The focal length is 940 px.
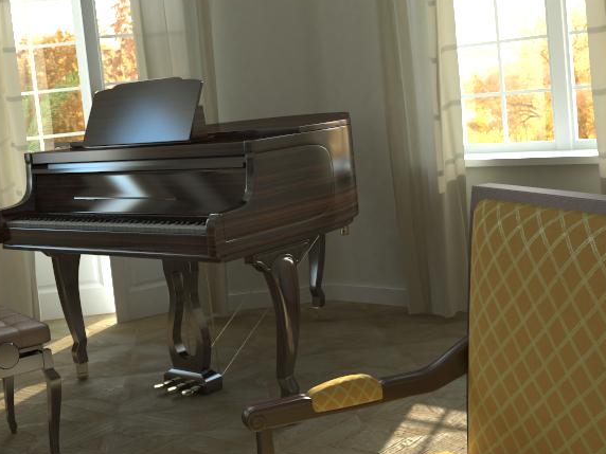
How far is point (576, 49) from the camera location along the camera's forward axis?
503 cm

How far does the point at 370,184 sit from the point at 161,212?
1999 millimetres

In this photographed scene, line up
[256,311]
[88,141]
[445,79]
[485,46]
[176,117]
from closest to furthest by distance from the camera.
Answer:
1. [176,117]
2. [88,141]
3. [445,79]
4. [485,46]
5. [256,311]

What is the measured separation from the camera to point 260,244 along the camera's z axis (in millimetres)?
3566

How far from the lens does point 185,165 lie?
3.77m

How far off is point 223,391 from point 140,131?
4.07 ft

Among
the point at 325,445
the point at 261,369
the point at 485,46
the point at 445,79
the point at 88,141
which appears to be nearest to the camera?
the point at 325,445

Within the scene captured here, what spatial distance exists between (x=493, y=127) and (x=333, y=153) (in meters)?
1.79

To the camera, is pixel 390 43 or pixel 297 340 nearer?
pixel 297 340

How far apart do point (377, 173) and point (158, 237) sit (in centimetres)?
221

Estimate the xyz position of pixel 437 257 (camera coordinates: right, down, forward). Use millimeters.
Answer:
(727, 164, 5197)

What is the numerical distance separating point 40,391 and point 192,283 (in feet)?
3.23

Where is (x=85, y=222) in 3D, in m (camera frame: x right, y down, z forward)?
(-0.95, -0.02, 4.04)

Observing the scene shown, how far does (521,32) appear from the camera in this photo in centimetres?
521

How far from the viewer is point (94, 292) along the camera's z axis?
609 centimetres

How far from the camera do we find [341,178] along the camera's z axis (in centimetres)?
398

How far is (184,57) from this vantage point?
5513 mm

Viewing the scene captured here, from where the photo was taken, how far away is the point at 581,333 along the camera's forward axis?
65.4 inches

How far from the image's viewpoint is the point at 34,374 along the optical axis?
4850 mm

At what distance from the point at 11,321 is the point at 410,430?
5.18 ft

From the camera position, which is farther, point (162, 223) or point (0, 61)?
point (0, 61)

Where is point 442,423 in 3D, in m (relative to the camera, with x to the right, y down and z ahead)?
(0.53, 0.75, 3.70)

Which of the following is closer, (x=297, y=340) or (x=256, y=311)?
(x=297, y=340)
